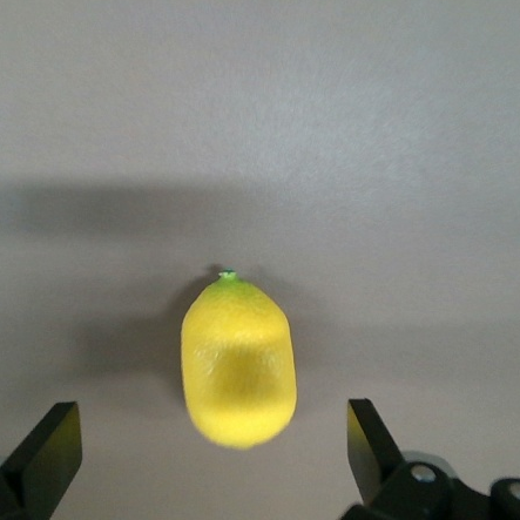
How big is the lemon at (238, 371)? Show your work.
True size ≈ 9.0 cm
Edge pixels: (229, 270), (245, 447)
Size in the image = sqrt((245 - 229)^2 + (447 - 270)^2) = 178 px
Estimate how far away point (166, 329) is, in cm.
26.3
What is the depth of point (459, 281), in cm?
26.2
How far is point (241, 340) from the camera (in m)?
0.21
